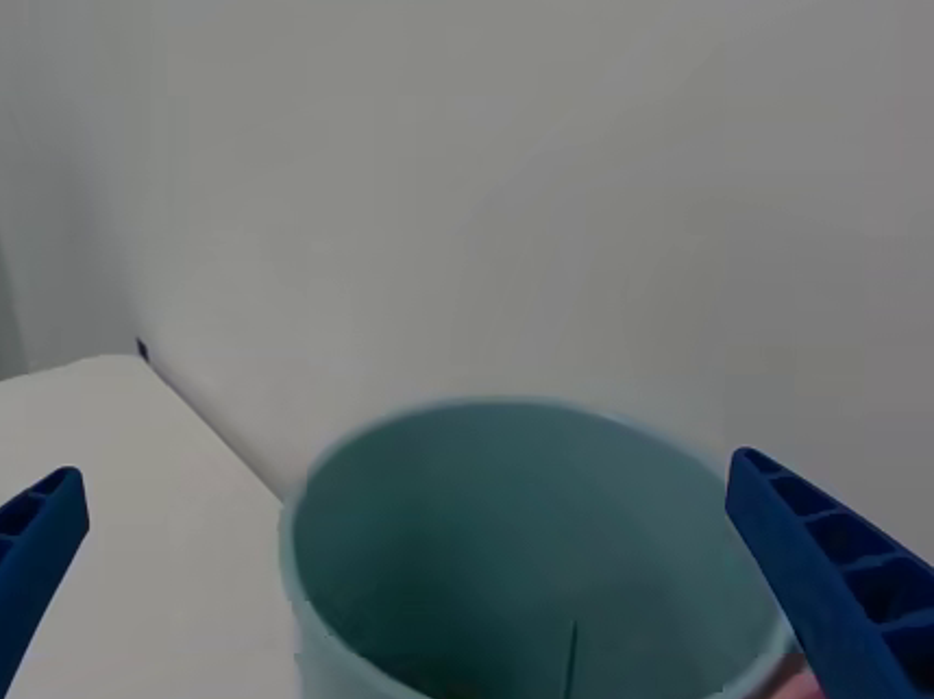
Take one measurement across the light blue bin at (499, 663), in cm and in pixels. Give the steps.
True span ~ 13.5 cm
Edge pixels: (301, 666), (776, 666)
Span in the image = 776 - 301 = 475 px
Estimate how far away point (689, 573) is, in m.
0.326
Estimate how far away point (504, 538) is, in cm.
37.3
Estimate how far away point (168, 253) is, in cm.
76.3
